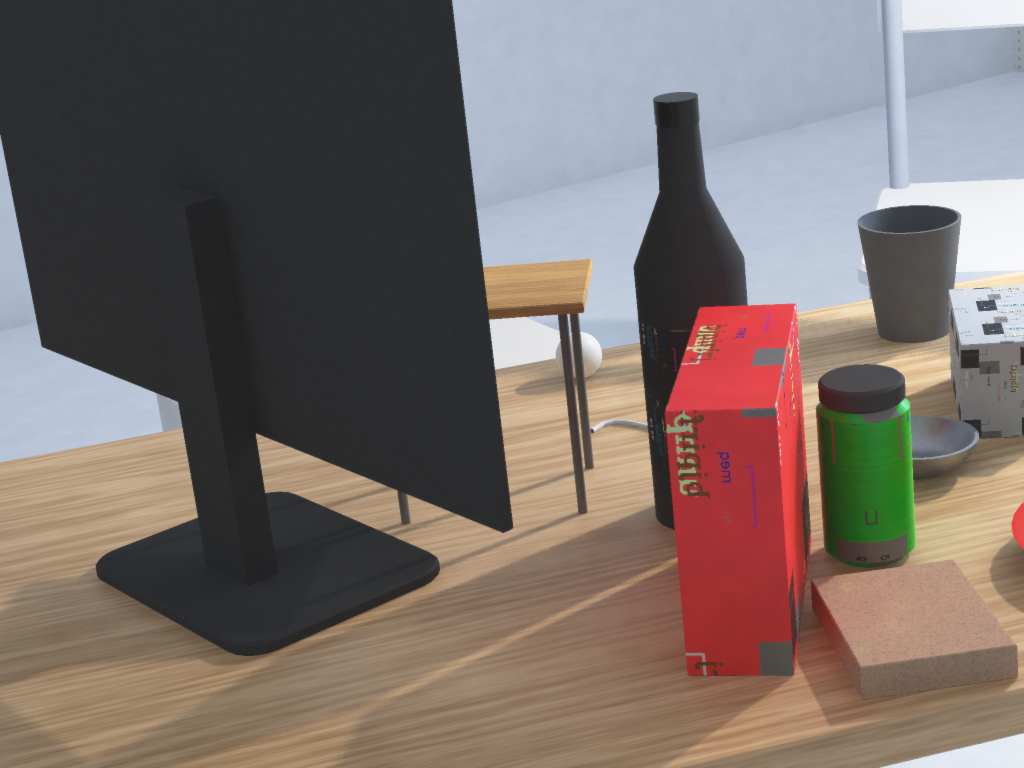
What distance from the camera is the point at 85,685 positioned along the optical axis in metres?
1.307

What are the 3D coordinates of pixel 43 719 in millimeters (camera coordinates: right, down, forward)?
(-291, 209, 1269)

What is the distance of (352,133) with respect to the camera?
1180 millimetres

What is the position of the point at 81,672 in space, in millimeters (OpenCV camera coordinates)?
(-279, 187, 1325)

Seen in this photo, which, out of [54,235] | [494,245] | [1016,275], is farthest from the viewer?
[494,245]

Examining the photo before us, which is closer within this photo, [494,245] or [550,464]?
[550,464]

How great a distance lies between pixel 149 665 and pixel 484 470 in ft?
0.969

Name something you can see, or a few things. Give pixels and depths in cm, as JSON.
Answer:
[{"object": "monitor", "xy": [264, 278], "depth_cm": 130.9}, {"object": "jar", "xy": [865, 465], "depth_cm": 131.5}]

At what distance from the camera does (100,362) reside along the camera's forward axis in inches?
60.65

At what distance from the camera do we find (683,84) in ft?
16.825

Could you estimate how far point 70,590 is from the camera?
1448mm

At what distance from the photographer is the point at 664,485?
1.429 meters

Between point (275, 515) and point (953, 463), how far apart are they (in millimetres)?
494

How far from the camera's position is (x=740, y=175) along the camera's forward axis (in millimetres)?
4939

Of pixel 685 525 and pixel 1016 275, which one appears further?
pixel 1016 275

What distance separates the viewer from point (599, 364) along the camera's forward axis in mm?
1743

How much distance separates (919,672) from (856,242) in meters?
3.206

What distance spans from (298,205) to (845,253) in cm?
311.4
